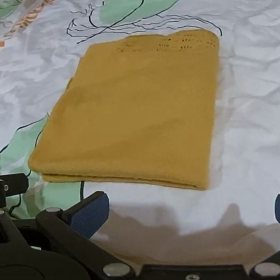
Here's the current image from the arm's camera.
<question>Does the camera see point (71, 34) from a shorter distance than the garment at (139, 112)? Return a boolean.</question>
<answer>false</answer>
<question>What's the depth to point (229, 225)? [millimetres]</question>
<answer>180 millimetres.</answer>
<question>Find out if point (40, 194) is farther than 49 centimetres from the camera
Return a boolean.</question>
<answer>false</answer>
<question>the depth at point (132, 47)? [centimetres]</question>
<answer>The depth is 33.1 centimetres.</answer>
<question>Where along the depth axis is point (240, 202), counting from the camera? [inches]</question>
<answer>It's 7.3 inches away.</answer>
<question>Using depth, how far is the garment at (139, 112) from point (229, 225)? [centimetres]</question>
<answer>Approximately 13.8 centimetres.</answer>
